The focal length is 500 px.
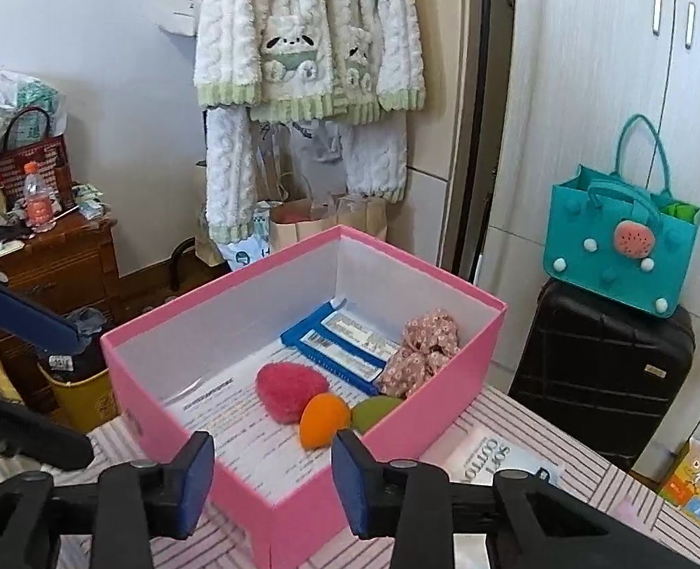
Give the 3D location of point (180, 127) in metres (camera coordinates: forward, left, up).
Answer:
(1.552, 0.543, 0.533)

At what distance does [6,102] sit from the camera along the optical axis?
1022mm

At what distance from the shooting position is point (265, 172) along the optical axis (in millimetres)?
1644

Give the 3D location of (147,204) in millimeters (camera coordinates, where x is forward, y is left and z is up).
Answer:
(1582, 668, 278)

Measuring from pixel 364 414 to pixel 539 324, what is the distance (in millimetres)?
663

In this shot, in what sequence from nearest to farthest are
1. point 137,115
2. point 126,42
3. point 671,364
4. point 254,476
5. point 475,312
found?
point 254,476 < point 475,312 < point 671,364 < point 126,42 < point 137,115

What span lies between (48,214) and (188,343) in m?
0.872

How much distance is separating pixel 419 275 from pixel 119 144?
1289 millimetres

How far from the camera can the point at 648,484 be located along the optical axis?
44.78 inches

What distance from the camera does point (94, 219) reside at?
111.0 centimetres

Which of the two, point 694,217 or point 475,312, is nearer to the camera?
point 475,312

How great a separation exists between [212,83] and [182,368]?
0.696 m

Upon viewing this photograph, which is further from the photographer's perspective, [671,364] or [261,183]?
[261,183]

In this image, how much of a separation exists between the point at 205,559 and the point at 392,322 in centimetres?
30.8

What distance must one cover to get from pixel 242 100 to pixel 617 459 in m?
1.094

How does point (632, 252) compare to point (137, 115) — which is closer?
point (632, 252)

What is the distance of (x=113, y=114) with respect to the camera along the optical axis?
1364 millimetres

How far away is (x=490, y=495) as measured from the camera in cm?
9.0

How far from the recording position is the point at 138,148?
4.848 ft

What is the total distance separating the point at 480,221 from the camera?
51.66 inches

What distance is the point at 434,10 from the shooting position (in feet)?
3.776

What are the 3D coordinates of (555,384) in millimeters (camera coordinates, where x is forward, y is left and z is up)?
(988, -438, -198)

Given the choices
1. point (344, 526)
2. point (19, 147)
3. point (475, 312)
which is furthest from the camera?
point (19, 147)
